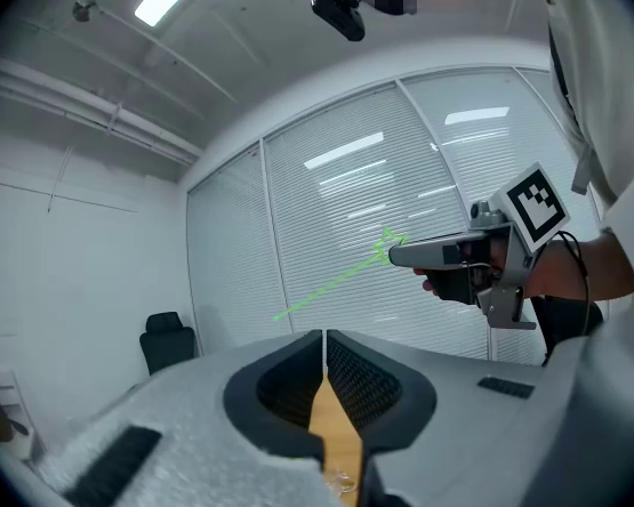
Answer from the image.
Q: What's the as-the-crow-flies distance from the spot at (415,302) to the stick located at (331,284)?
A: approx 44.3 centimetres
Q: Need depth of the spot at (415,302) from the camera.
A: The depth is 77.0 centimetres.
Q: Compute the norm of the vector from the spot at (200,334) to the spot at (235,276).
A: Close to 81.1 centimetres.
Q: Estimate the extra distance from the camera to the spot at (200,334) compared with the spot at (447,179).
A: Roughly 68.4 centimetres.
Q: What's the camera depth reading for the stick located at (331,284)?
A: It's about 93.8 centimetres away.
